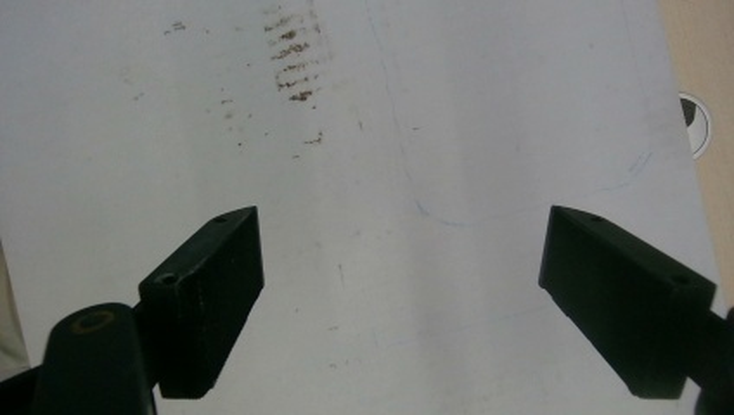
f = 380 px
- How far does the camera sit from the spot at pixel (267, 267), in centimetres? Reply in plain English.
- 26.9 centimetres or so.
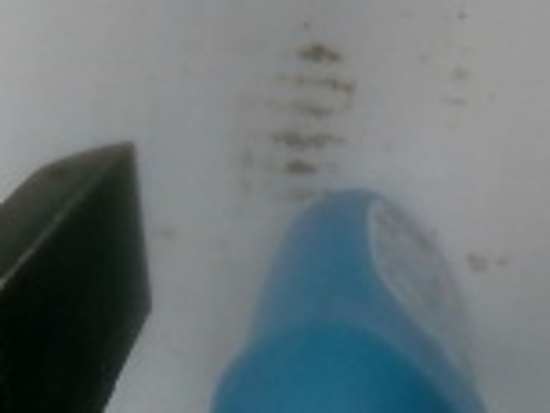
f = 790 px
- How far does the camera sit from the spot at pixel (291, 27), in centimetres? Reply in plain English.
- 30.0 centimetres or so.
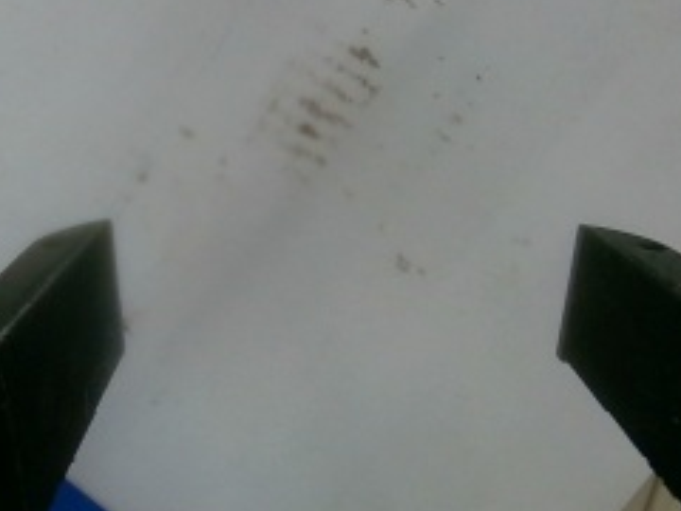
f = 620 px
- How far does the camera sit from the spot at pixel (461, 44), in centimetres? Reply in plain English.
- 30.1 centimetres or so.
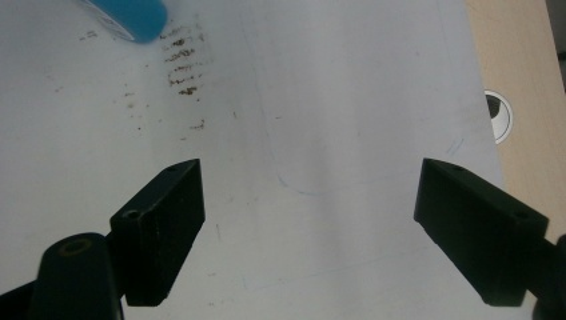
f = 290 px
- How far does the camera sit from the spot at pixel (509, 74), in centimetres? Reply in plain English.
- 28.5 centimetres or so.
